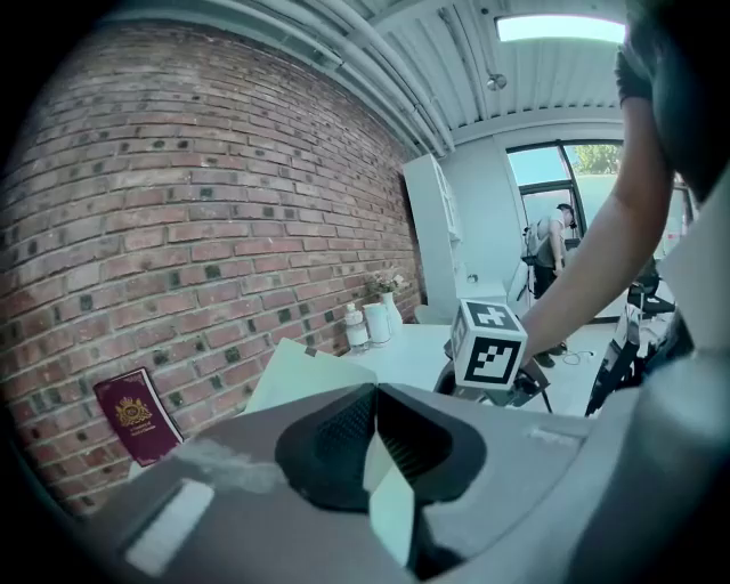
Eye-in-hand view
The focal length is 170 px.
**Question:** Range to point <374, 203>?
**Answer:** The depth is 96.4 cm.

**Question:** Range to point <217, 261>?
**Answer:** The depth is 37.1 cm.

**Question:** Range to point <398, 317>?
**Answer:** The depth is 80.3 cm.

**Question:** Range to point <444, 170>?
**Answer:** The depth is 194.2 cm.

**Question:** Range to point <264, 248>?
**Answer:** The depth is 47.9 cm.

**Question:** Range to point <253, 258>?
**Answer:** The depth is 45.4 cm.

